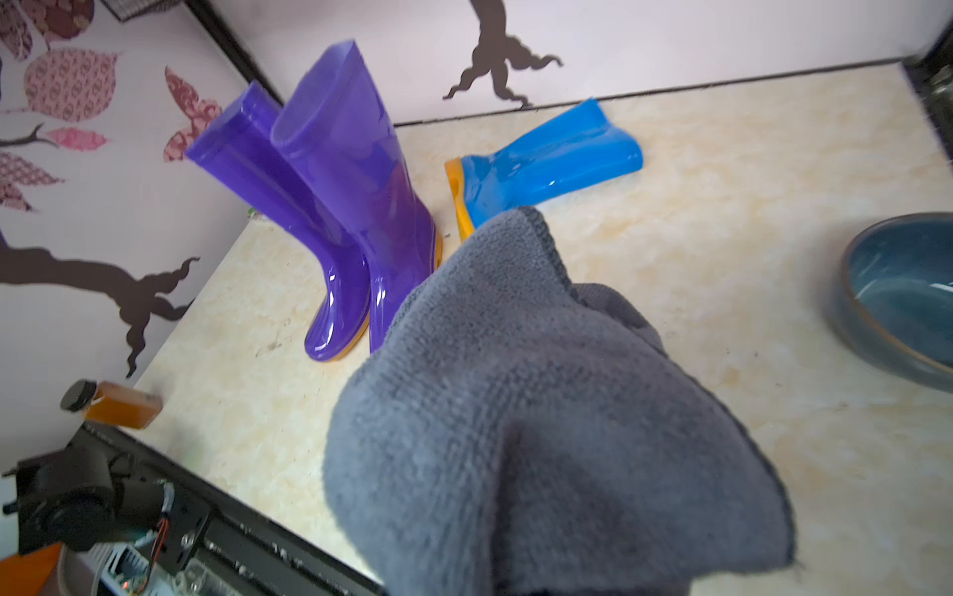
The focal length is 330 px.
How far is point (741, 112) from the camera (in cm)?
49.1
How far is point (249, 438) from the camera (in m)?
0.48
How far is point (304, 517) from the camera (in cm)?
39.4
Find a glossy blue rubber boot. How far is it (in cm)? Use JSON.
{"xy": [577, 152], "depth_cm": 50.2}
